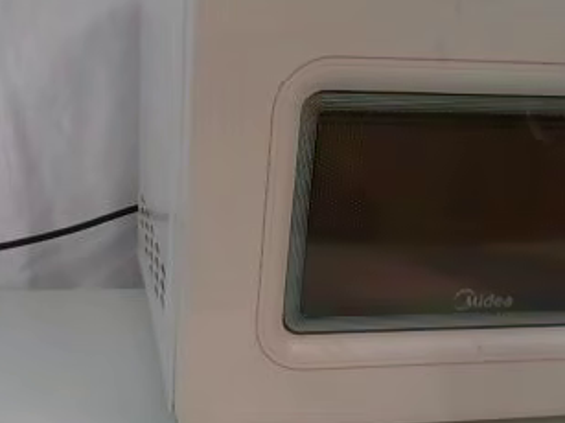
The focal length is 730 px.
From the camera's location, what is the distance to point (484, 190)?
0.387 meters

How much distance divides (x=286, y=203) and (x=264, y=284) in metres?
0.042

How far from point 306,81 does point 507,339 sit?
0.617ft

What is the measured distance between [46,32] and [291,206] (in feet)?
1.171

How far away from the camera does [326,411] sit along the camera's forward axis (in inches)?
15.59

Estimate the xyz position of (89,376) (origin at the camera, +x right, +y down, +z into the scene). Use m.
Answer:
(-0.128, 0.109, 0.467)

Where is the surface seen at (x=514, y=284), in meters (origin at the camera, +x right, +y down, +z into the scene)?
(0.124, 0.040, 0.410)

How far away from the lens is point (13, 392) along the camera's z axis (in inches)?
17.34

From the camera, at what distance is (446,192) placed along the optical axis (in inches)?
15.01

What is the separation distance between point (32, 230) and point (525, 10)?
0.460m

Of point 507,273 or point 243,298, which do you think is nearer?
point 243,298

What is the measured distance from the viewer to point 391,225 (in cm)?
37.9

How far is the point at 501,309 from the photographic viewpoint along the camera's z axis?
41.3cm

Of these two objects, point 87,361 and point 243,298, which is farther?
point 87,361

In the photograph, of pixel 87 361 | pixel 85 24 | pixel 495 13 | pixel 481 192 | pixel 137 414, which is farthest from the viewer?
pixel 85 24

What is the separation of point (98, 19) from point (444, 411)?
0.421 m

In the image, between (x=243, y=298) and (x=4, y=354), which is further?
(x=4, y=354)

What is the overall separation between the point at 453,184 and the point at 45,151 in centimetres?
39.0

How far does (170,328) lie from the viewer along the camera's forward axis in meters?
0.380

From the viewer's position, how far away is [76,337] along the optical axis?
1.698 feet

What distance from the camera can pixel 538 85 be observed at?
1.209 feet

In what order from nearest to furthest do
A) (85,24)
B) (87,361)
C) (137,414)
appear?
1. (137,414)
2. (87,361)
3. (85,24)

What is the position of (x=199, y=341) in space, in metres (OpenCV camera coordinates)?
(-0.042, 0.066, 0.364)
